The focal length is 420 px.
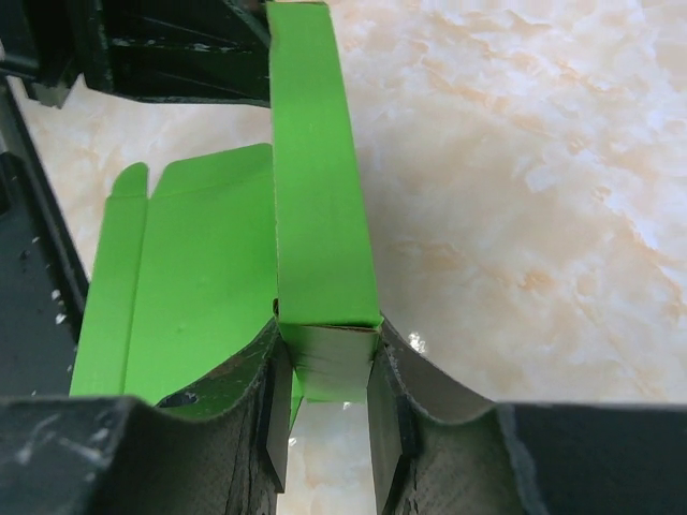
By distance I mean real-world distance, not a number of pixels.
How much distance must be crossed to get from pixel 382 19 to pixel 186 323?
0.22m

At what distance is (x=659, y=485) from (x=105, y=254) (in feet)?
0.81

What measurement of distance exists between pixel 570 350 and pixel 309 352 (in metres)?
0.14

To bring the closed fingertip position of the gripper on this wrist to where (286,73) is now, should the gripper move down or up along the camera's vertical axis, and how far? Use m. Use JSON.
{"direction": "up", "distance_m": 0.080}

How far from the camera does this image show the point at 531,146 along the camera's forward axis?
225 millimetres

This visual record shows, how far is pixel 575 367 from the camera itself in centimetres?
19.1

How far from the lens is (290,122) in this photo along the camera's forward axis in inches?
4.80

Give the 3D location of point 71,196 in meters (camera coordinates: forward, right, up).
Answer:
(0.279, -0.183, 0.043)

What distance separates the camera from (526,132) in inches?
8.97

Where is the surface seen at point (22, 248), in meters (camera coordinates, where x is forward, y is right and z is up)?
(0.271, -0.210, 0.008)

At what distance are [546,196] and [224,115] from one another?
20.0 centimetres

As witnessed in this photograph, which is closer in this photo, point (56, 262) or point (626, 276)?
point (626, 276)

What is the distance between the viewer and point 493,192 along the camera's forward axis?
0.728 ft

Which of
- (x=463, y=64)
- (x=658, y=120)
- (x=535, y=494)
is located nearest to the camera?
(x=535, y=494)

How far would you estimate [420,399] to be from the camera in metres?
0.07

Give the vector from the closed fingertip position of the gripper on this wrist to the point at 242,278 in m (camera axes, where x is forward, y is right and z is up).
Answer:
(0.050, -0.044, 0.012)

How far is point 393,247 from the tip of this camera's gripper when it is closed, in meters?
0.09

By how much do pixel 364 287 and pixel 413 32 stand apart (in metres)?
0.22

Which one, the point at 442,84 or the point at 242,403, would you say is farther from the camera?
the point at 442,84

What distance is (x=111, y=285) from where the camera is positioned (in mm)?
214

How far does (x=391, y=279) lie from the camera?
0.22 m

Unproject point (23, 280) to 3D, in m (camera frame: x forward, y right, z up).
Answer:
(0.263, -0.203, -0.012)

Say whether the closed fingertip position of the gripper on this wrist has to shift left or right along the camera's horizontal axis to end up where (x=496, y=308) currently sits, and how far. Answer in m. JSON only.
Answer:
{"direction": "right", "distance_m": 0.078}

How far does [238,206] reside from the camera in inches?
8.89

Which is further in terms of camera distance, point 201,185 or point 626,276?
point 201,185

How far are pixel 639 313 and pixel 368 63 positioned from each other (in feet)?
0.67

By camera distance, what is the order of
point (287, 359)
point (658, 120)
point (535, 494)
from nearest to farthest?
1. point (535, 494)
2. point (287, 359)
3. point (658, 120)
